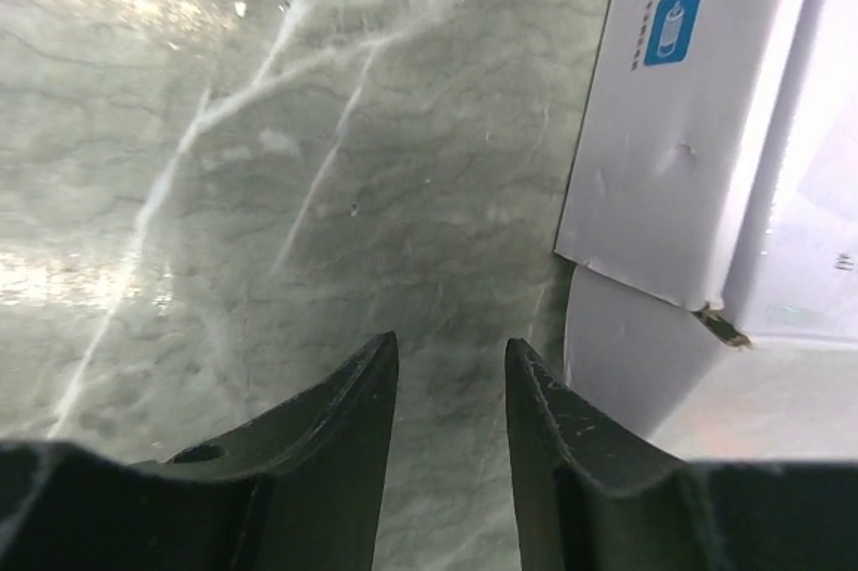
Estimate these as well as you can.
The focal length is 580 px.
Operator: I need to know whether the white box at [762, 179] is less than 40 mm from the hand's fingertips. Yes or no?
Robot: No.
